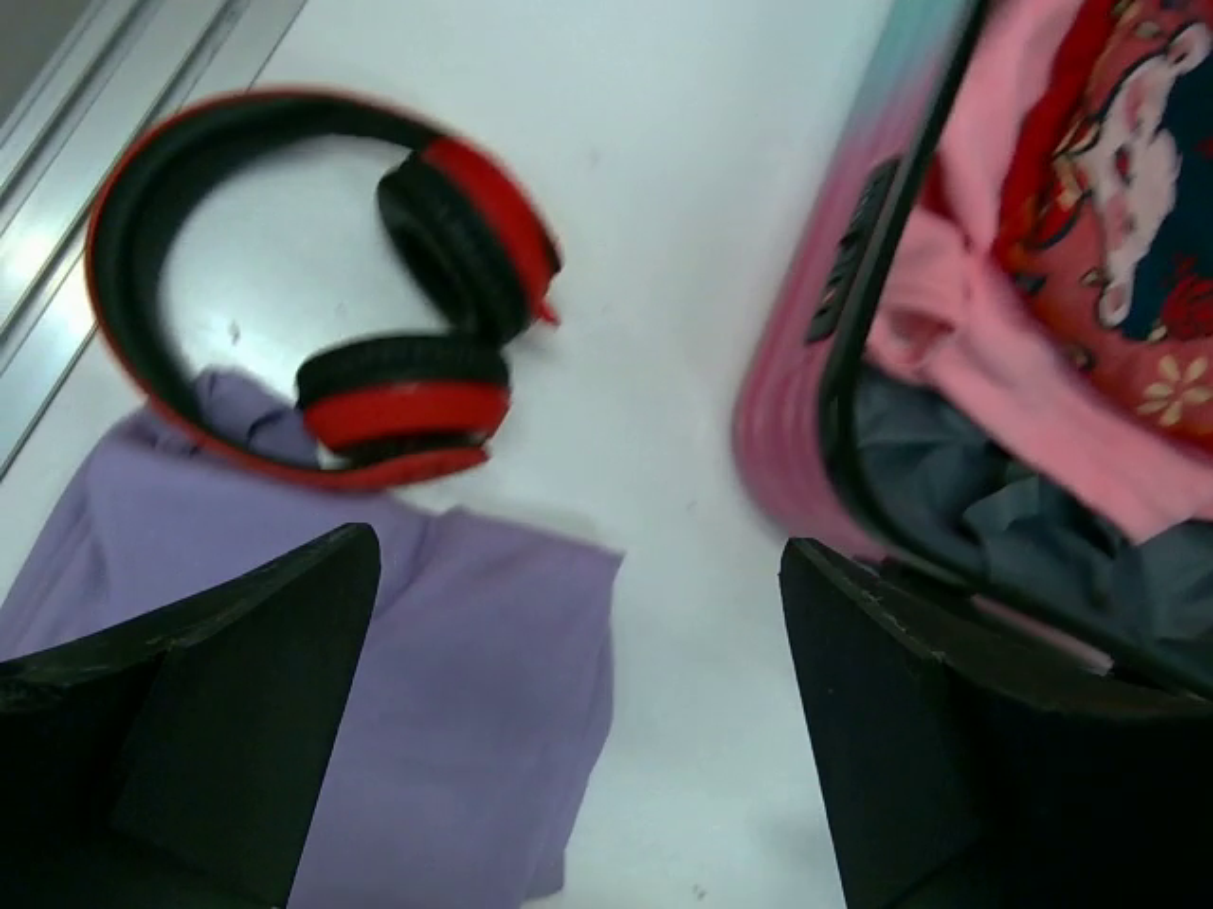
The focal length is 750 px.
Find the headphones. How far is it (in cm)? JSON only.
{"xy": [410, 406], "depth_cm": 28.0}
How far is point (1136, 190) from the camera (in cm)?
38.6
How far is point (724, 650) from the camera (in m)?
0.412
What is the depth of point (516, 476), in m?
0.377
